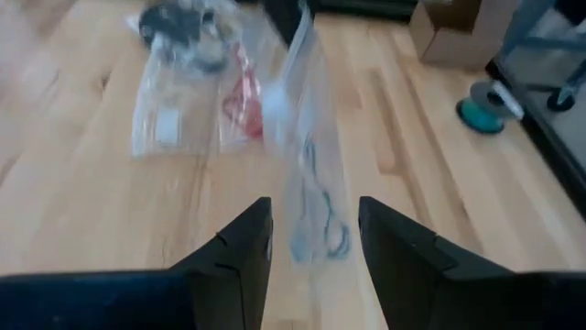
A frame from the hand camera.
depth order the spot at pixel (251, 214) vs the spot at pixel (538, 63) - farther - The spot at pixel (538, 63).
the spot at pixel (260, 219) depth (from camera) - 8.5 centimeters.
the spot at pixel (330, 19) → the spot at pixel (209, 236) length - 40.2 centimeters.
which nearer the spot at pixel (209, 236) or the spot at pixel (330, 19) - The spot at pixel (209, 236).
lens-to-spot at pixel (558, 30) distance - 142.1 centimeters.
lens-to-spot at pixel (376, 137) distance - 35.3 centimeters.
